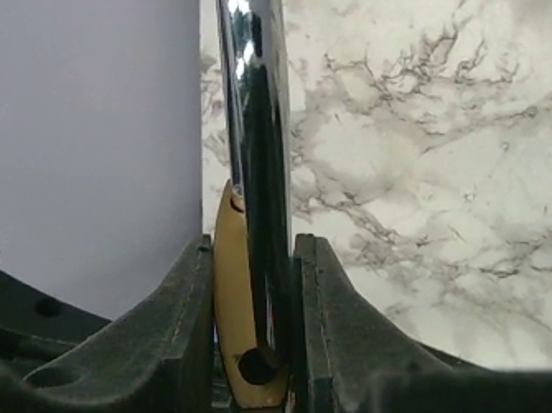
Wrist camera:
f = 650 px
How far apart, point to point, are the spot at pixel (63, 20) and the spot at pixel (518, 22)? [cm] Around 52.0 centimeters.
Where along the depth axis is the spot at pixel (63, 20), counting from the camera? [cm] Around 71.9 centimeters.
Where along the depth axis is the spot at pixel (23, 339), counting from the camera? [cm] Around 19.8 centimeters.
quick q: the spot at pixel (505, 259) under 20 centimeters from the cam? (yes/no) No.
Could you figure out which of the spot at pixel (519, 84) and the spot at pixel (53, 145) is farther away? The spot at pixel (53, 145).
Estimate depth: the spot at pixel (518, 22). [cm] Around 38.4 centimeters.
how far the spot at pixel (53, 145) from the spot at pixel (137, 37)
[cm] Around 16.2 centimeters.
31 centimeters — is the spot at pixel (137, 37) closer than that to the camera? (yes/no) No.
